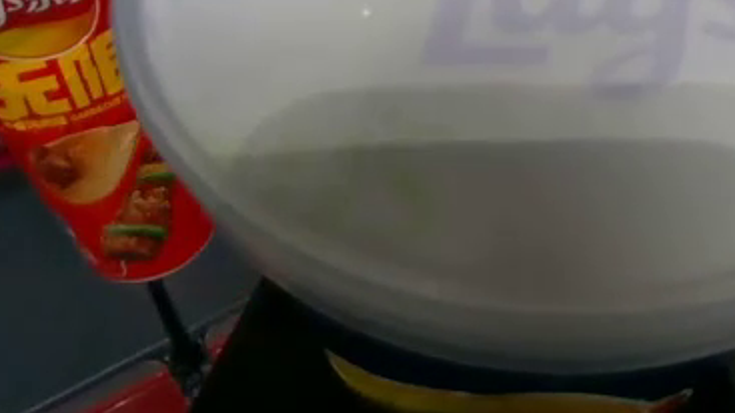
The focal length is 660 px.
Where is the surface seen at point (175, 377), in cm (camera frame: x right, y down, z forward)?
(-8.0, 7.2, 29.7)

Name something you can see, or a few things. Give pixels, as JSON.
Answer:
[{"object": "white-lidded can", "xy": [557, 69]}]

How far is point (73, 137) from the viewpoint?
0.830 ft

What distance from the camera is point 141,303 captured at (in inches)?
12.44

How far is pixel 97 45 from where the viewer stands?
0.23 m

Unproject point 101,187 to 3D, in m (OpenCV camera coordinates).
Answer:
(-0.103, -0.008, 0.272)

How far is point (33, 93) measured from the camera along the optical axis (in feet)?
0.78

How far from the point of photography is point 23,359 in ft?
1.00

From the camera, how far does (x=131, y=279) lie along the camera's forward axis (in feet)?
1.04

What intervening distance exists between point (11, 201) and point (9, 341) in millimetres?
87

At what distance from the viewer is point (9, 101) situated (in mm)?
238

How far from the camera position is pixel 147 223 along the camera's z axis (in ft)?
0.96
